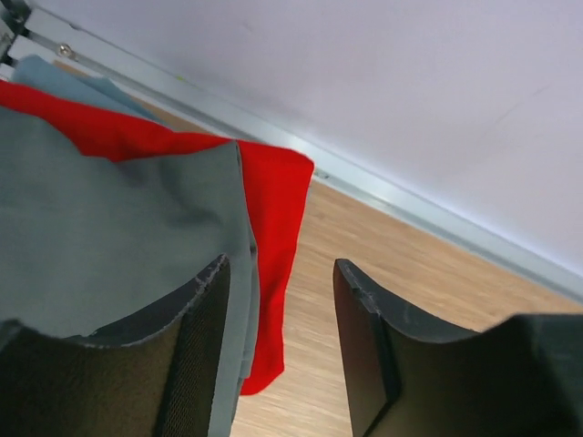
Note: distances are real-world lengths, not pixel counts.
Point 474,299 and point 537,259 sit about 10.8 centimeters from each other.
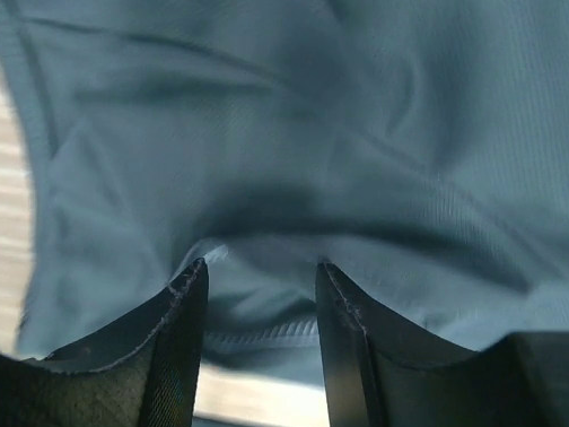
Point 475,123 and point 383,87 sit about 3.3 centimeters from each other.
